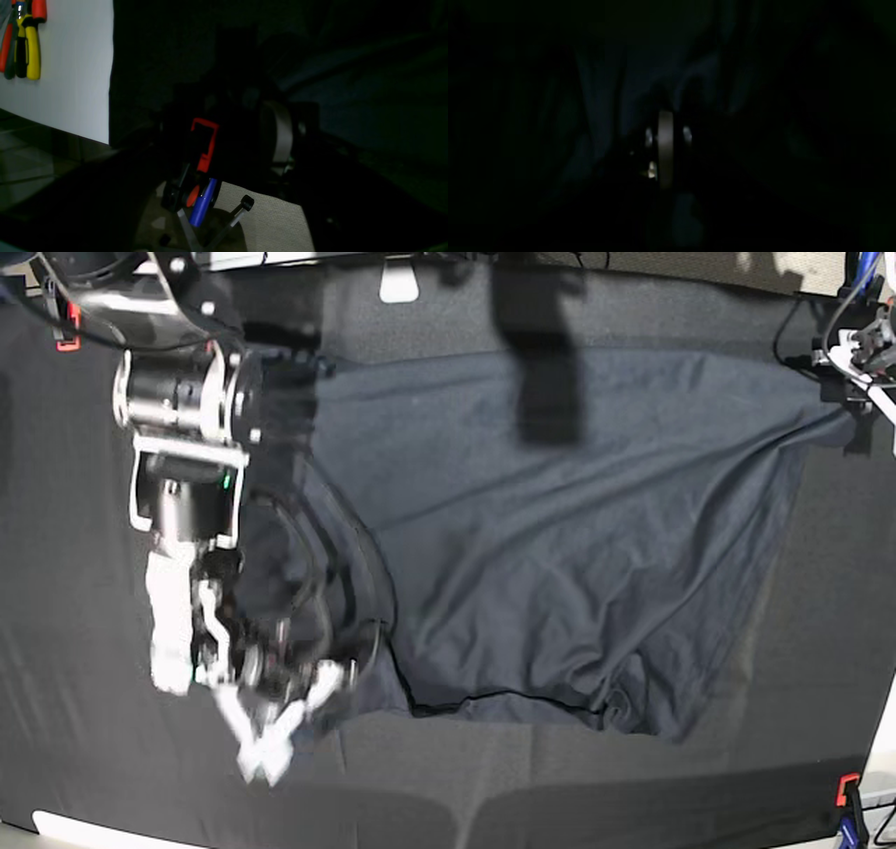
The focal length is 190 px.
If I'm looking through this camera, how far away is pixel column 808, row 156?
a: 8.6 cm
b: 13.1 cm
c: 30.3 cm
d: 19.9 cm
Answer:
b
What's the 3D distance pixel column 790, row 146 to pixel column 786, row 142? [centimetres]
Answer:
0.4 cm
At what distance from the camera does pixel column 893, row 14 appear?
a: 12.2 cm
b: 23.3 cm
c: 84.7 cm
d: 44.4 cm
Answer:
a
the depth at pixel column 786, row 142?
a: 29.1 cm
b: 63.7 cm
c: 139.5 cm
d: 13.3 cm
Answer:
d
